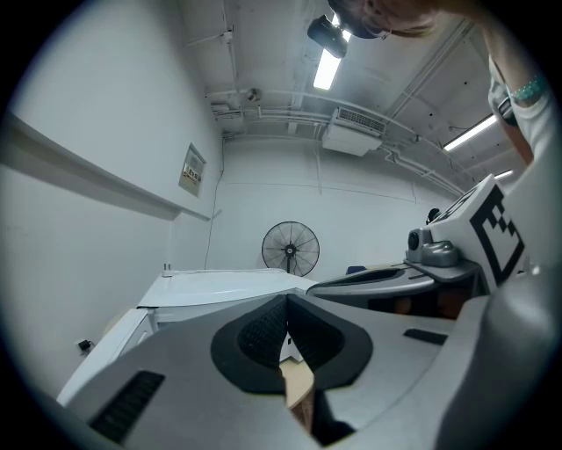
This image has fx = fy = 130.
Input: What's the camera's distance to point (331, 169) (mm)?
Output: About 2256 millimeters.
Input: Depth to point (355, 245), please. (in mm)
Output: 2123 millimeters.
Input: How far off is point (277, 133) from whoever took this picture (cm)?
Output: It's 215.1 centimeters away.
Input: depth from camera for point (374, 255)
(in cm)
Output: About 213.5 centimeters.
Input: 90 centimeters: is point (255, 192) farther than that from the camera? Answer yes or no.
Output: yes
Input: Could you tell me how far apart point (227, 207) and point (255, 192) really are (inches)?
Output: The distance is about 20.2 inches.
